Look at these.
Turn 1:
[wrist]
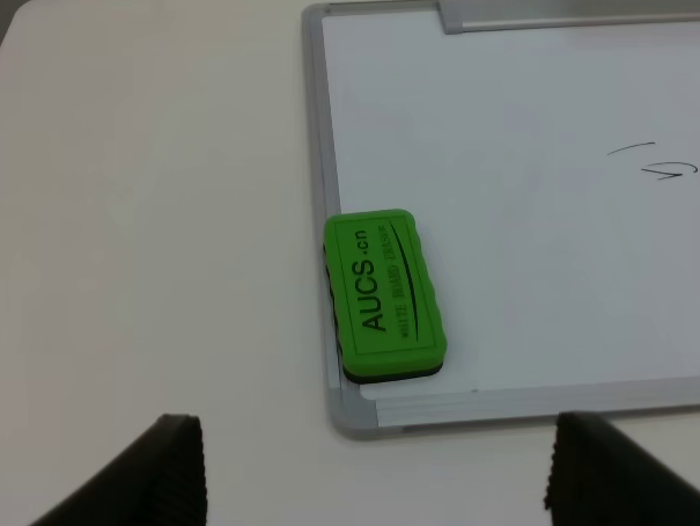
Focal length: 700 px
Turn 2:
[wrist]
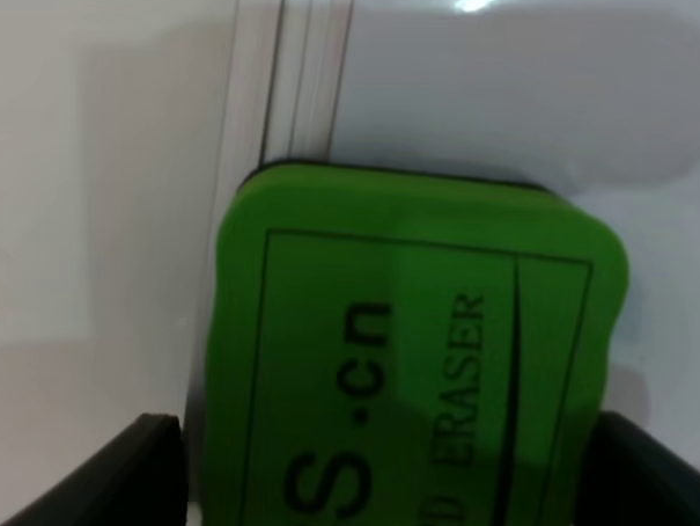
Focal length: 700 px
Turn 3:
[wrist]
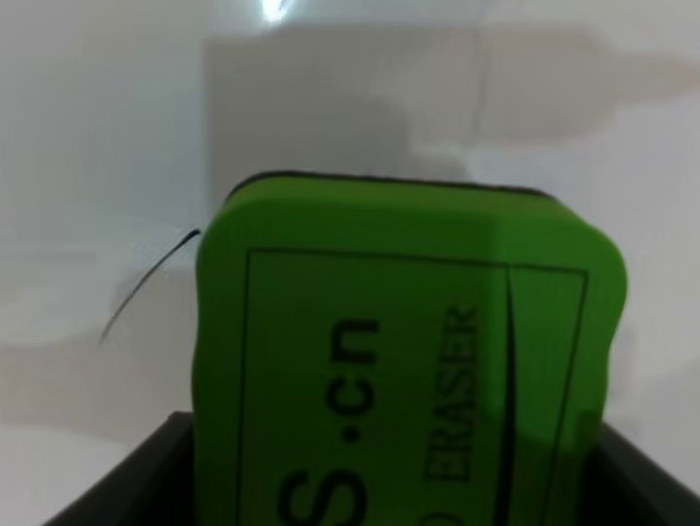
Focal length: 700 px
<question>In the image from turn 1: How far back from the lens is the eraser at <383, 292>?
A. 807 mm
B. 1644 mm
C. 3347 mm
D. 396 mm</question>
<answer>D. 396 mm</answer>
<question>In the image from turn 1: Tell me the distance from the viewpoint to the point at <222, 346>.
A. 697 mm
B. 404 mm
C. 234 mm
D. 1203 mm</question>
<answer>B. 404 mm</answer>
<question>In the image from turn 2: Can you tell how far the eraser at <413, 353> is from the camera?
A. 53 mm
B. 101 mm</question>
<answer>B. 101 mm</answer>
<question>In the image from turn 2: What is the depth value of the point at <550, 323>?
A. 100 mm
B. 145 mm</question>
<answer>A. 100 mm</answer>
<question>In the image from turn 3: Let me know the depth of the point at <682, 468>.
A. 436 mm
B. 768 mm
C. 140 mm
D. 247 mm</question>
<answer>D. 247 mm</answer>
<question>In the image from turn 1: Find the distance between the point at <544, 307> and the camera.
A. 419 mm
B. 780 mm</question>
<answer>A. 419 mm</answer>
